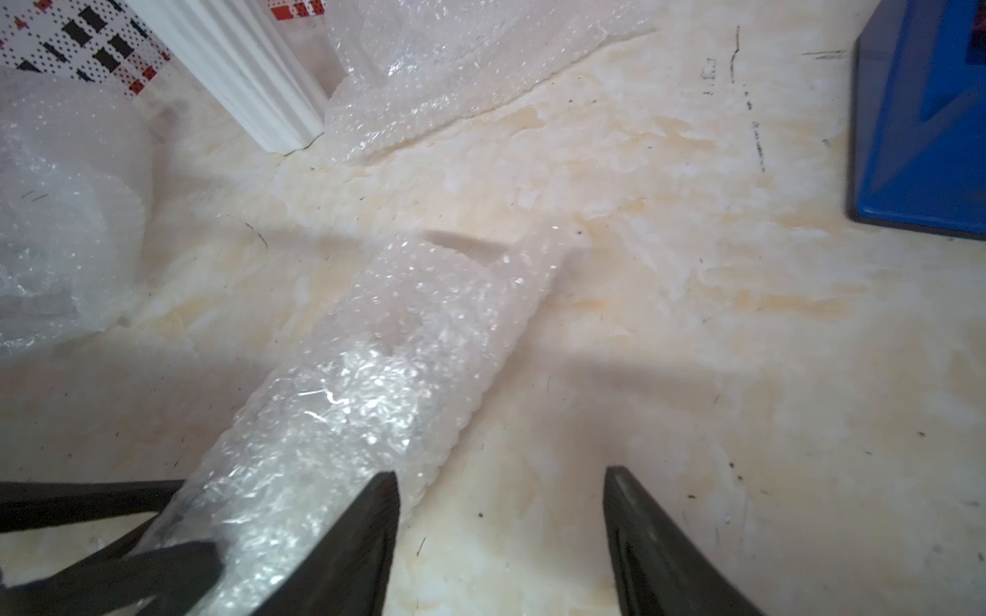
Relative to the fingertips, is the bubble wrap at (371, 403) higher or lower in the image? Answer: Higher.
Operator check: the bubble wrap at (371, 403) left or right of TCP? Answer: Left.
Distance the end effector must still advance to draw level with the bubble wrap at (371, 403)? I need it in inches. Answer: 2.3 inches.
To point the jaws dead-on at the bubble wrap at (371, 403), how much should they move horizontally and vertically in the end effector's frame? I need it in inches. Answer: Left by 2.3 inches / down by 0.8 inches.
